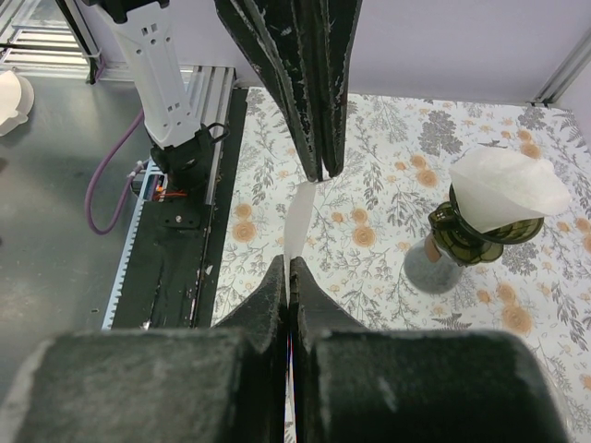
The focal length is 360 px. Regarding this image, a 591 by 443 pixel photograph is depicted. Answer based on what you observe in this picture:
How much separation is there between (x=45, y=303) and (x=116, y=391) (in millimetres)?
627

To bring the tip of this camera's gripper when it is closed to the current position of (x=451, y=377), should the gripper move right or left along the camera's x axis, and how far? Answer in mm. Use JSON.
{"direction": "right", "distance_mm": 16}

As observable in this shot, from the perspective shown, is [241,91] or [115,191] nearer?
[115,191]

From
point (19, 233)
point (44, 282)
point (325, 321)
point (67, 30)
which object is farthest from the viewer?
point (67, 30)

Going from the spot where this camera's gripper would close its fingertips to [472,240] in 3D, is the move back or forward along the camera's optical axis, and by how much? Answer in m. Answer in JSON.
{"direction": "forward", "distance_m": 0.302}

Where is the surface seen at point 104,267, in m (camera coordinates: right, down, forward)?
(-0.298, 0.070, 0.567)

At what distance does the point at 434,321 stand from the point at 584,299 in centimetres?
25.4

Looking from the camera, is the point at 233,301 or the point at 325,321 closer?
the point at 325,321

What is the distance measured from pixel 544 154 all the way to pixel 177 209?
71.9 centimetres

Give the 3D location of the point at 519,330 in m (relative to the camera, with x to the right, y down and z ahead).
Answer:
(0.343, 0.165, 0.546)

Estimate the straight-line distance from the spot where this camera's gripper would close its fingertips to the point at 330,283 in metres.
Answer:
0.434

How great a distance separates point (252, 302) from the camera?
3.82 inches

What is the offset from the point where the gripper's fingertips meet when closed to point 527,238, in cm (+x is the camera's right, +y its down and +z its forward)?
(25.5, -0.1, 23.8)

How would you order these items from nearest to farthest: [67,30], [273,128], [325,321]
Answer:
1. [325,321]
2. [273,128]
3. [67,30]

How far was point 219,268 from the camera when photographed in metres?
0.579

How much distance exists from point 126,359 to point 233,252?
0.567m

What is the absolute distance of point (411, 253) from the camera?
1.970ft

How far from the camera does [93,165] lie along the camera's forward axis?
0.661 m

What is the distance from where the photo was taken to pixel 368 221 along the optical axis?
0.629 meters

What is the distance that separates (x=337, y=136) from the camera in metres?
0.121

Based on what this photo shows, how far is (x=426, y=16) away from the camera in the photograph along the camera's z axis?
2.270 feet

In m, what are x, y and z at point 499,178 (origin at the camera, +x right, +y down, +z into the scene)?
(0.226, -0.049, 0.395)

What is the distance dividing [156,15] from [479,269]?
57.7 centimetres

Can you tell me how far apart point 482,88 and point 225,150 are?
615 mm

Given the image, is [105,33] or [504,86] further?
[504,86]

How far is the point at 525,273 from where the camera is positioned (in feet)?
1.944

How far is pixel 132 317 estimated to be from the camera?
1.736ft
